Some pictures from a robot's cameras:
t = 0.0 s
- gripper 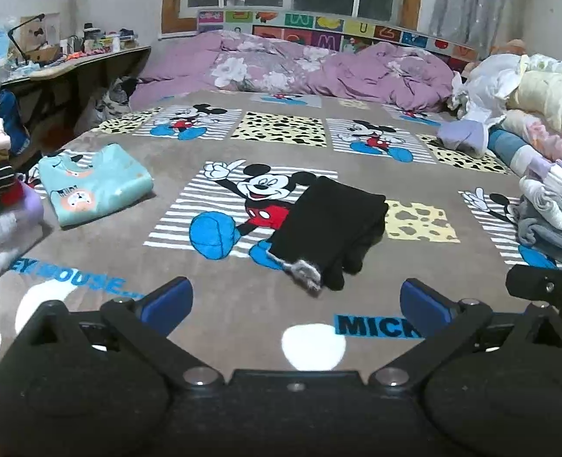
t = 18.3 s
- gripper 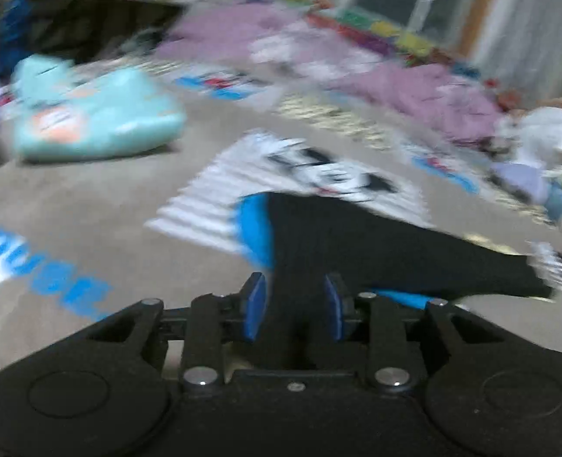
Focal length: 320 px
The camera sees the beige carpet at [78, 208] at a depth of 23.0 cm.
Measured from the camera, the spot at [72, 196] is 23.9 cm away.
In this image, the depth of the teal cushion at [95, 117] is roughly 29.0 cm.
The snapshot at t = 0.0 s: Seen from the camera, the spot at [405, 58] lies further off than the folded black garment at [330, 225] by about 100.5 cm.
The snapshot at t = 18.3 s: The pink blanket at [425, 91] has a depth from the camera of 132.5 cm.
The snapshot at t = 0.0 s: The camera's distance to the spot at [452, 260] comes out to 47.2 cm.
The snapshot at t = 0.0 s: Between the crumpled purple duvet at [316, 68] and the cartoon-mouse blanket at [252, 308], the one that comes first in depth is the cartoon-mouse blanket.
